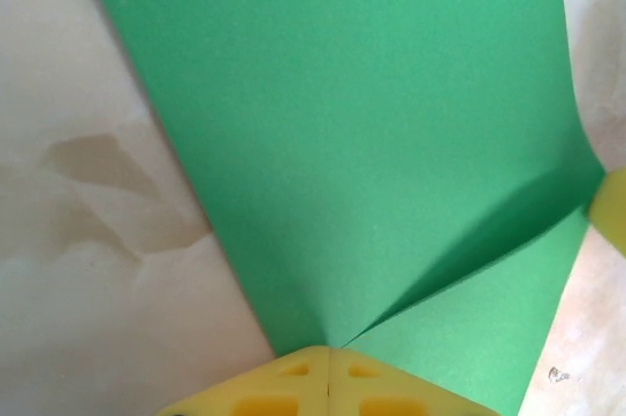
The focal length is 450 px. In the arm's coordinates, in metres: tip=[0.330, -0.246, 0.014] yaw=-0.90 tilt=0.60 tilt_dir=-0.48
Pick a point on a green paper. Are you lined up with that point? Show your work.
Green paper: pixel (358, 85)
Going straight down, the gripper lands at: (325, 365)
Offset right in the picture ≈ 0.006 m
Offset up in the picture ≈ 0.058 m
Picture right, in the arm's axes = (cos(yaw), sin(yaw)) = (cos(-0.90), sin(-0.90)) = (0.622, -0.783)
Picture up, in the arm's axes = (-sin(yaw), cos(yaw)) = (0.783, 0.622)
Move = offset right · picture right + offset up · picture up = 0.006 · (0.622, -0.783) + 0.058 · (0.783, 0.622) = (0.049, 0.031) m
Goal = tip + move = (0.330, -0.246) + (0.049, 0.031) = (0.379, -0.215) m
Distance to move = √(0.049² + 0.031²) = 0.058 m
Lined up (within 0.02 m)? 0.058 ≥ 0.02, so no
